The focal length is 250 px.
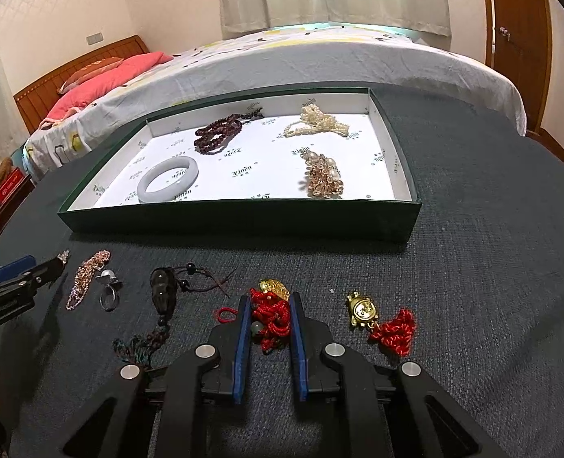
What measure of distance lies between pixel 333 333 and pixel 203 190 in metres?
0.16

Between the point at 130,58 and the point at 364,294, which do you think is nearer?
the point at 364,294

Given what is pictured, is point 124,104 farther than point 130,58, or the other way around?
point 130,58

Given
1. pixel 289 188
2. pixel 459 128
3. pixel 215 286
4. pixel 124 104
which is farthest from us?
pixel 124 104

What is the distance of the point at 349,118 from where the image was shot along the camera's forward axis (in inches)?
10.61

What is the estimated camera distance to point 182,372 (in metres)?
0.06

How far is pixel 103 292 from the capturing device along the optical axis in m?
0.15

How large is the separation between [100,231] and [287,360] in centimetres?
21.1

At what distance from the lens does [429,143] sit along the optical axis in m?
0.23

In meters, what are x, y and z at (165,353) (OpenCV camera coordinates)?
(-0.066, 0.070, 0.118)

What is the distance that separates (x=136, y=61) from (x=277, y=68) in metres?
1.31

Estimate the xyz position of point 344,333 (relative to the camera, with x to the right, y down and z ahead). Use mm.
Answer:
(32, 52, 115)

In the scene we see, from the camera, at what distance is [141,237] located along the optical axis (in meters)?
0.19

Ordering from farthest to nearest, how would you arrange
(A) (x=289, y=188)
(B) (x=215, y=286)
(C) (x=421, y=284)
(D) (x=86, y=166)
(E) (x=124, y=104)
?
1. (E) (x=124, y=104)
2. (D) (x=86, y=166)
3. (A) (x=289, y=188)
4. (B) (x=215, y=286)
5. (C) (x=421, y=284)

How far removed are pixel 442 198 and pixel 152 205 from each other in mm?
217

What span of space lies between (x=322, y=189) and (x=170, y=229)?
116mm

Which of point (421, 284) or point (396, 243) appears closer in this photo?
point (421, 284)

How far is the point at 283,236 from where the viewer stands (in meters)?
0.16

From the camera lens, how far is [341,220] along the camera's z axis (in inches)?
5.46

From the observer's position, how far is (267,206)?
140 millimetres

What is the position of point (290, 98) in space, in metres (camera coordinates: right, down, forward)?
(0.012, -0.163, 0.280)

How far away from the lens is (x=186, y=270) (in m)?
0.16
